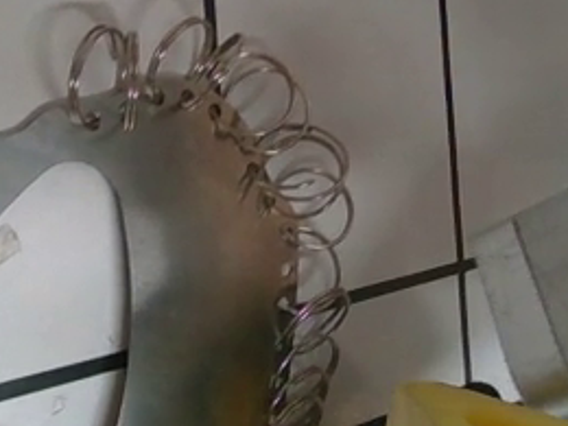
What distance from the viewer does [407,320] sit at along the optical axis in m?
0.278

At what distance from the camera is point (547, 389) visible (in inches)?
5.85

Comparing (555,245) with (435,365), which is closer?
(555,245)

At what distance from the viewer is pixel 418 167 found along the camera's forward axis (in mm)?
279

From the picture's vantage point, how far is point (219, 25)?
0.719 ft

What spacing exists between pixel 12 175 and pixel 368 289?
0.121 metres

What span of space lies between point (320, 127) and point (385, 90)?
3.1 cm

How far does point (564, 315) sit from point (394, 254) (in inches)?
4.71

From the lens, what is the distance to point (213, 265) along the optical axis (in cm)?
22.1

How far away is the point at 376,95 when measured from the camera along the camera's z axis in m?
0.264

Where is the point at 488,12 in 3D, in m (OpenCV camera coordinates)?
(0.070, -0.069, 0.304)

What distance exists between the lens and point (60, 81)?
0.187m

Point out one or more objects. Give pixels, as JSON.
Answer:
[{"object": "band", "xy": [193, 320]}]

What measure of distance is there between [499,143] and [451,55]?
0.130ft

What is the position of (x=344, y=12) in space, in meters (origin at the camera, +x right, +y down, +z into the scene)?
(0.017, -0.059, 0.252)

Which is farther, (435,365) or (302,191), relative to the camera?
(435,365)

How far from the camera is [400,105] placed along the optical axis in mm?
272
